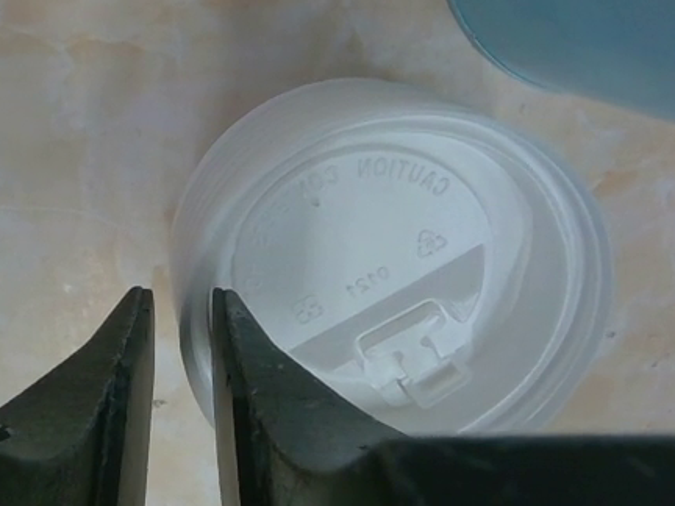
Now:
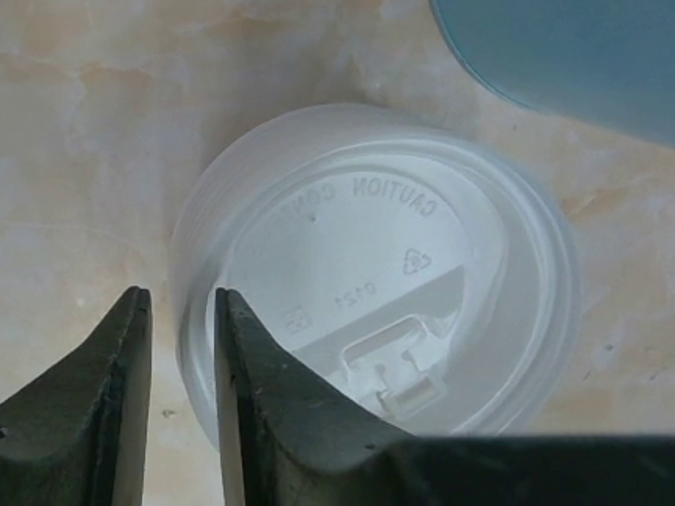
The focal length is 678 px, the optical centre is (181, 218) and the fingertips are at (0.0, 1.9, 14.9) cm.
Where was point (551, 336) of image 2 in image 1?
[581, 316]
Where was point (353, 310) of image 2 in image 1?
[366, 296]
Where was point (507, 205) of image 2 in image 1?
[528, 182]
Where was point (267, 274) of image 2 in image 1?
[273, 262]
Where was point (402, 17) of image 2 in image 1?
out of view
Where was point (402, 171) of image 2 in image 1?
[412, 149]
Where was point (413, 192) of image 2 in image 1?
[423, 171]
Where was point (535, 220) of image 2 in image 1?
[559, 198]
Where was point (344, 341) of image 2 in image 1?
[358, 328]
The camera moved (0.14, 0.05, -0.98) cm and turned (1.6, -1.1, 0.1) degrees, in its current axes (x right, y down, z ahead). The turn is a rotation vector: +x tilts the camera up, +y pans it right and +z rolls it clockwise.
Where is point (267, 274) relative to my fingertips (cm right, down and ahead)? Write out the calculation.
Same point in image 1: (273, 262)
Lens distortion: too large to triangulate
Depth by eye ≈ 15.1 cm
Right of the camera = (x - centre x) × depth / focal length = (267 - 181) × 15.1 / 678 = 1.9 cm
Down from the camera = (y - centre y) × depth / focal length = (274 - 218) × 15.1 / 678 = 1.2 cm
From the fingertips = (right, down, depth) - fingertips = (1.9, 1.2, 15.1) - (0.0, 1.9, 14.9) = (1.9, -0.7, 0.2) cm
Would the fingertips close on that exact spot? maybe
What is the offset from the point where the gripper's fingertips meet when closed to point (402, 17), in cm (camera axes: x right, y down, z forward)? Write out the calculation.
Same point in image 1: out of view, so can't triangulate
Depth by eye ≈ 18.3 cm
Right of the camera = (x - centre x) × depth / focal length = (402 - 181) × 18.3 / 678 = 6.0 cm
Down from the camera = (y - centre y) × depth / focal length = (17 - 218) × 18.3 / 678 = -5.4 cm
From the fingertips = (right, down, depth) - fingertips = (6.0, -5.4, 18.3) - (0.0, 1.9, 14.9) = (6.0, -7.3, 3.4) cm
Would the fingertips close on that exact spot? no
